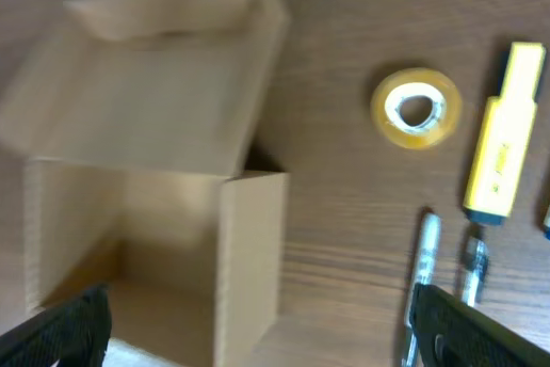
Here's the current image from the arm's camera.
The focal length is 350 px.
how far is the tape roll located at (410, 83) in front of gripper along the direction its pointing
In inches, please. Around 6.8 in
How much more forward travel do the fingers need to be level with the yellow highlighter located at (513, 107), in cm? Around 14.5 cm
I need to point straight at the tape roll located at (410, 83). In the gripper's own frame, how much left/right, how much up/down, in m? 0.100 m to the right, 0.029 m up
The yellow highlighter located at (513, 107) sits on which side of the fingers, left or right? Right
